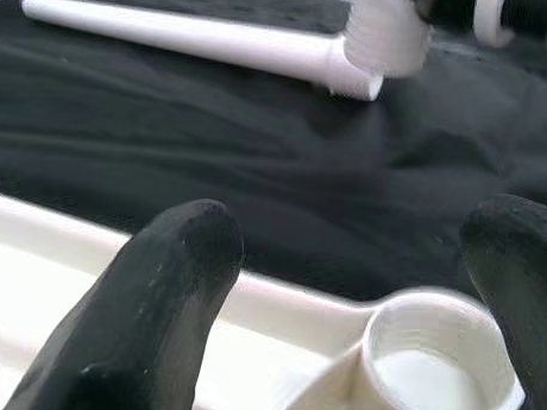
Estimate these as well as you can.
> which one is more distant the spot at pixel (188, 383) or the spot at pixel (358, 215)
the spot at pixel (358, 215)
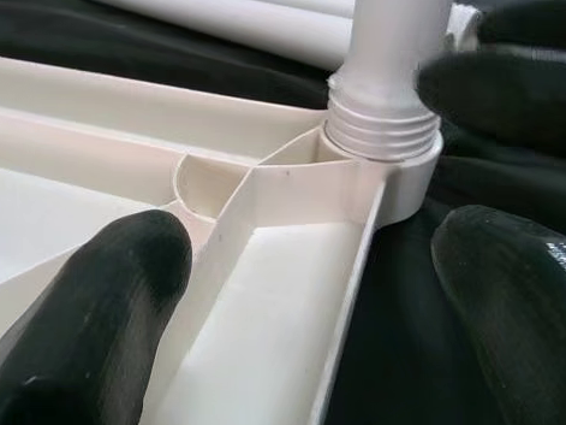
> which one is more distant the spot at pixel (135, 381) or the spot at pixel (319, 228)
the spot at pixel (319, 228)
